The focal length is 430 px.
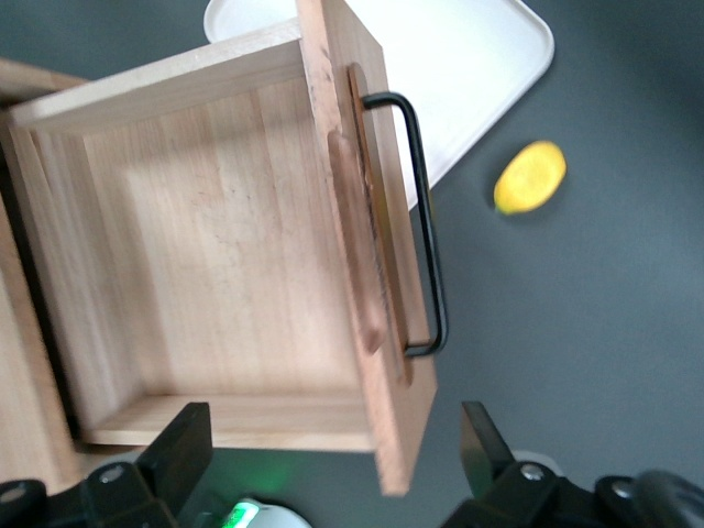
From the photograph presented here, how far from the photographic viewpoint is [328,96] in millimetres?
219

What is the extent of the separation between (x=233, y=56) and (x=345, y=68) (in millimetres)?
76

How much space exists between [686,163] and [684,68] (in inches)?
3.59

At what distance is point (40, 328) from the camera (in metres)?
0.329

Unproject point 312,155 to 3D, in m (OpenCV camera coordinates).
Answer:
(-0.033, -0.082, 0.319)

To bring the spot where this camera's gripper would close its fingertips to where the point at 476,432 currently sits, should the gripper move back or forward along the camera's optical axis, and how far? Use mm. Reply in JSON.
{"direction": "back", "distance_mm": 40}

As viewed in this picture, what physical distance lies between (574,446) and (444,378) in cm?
17.3

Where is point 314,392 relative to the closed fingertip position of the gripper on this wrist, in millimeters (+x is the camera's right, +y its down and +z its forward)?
(-27, 56, 206)

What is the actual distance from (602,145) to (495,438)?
436 millimetres

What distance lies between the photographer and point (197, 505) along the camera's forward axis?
0.755 m

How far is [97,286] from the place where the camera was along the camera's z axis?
1.209 ft

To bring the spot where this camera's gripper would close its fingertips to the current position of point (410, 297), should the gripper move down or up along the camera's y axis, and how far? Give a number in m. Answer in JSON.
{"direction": "up", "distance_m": 0.029}

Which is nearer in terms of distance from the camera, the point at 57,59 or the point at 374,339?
the point at 374,339

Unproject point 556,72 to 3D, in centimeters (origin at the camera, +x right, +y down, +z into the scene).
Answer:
(21.1, -20.4, 44.6)

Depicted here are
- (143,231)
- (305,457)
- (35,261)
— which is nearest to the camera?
(35,261)

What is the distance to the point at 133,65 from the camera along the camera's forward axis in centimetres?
62.0

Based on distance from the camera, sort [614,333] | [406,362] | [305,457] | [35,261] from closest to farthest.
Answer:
[406,362]
[35,261]
[614,333]
[305,457]

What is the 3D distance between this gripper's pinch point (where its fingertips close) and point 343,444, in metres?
0.158

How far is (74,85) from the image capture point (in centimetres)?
36.3

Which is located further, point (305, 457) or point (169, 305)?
point (305, 457)

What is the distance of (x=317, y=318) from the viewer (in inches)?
13.64

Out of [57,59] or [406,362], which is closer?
[406,362]

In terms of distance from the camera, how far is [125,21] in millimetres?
608

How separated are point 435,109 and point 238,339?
33.5 centimetres

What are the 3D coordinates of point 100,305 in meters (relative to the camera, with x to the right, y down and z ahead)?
(-0.225, 0.036, 0.369)

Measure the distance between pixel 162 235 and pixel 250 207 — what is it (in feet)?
0.303

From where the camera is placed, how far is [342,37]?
0.796ft
